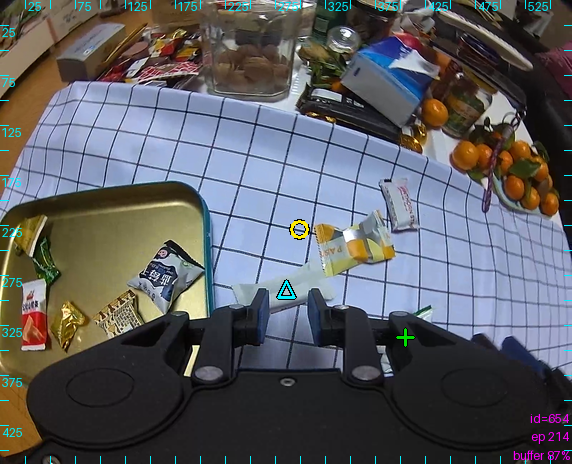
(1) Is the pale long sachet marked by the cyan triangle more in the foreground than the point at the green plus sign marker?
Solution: No
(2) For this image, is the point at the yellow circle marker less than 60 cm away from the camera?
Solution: Yes
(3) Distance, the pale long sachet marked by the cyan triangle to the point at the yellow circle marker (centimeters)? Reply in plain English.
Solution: About 6.3 cm, straight-line.
